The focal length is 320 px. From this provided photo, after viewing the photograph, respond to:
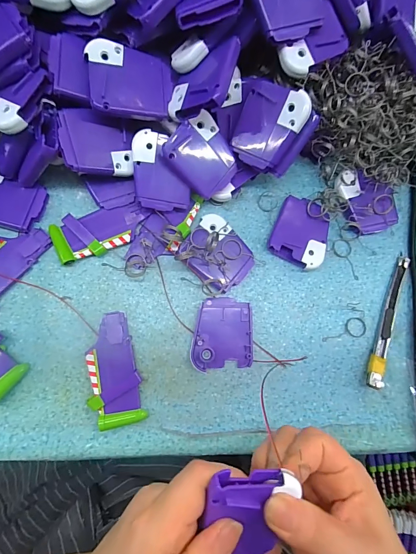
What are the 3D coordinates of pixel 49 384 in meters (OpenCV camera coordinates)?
(-0.130, 0.088, 0.265)

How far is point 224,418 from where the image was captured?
0.908 ft

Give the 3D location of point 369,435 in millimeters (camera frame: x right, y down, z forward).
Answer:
(142, 140, 286)

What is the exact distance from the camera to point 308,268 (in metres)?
0.290

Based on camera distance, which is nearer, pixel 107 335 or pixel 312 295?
pixel 107 335

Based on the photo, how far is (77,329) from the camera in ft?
0.899

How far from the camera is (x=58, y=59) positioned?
0.770ft

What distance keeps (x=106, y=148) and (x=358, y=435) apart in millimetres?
326

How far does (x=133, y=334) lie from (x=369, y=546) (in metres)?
0.207

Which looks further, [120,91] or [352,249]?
[352,249]

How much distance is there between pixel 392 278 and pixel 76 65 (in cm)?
32.2

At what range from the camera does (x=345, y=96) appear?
0.869 ft

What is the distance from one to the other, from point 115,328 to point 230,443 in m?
0.138

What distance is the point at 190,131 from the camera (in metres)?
0.264

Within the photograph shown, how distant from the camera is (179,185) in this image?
0.909ft

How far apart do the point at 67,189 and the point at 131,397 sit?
19.1 centimetres

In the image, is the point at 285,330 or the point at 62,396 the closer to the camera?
the point at 62,396

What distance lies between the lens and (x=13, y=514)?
37.4 cm

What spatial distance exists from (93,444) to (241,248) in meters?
0.204

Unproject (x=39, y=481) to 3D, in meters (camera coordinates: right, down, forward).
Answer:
(-0.192, 0.234, 0.370)

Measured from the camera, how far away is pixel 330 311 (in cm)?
30.1
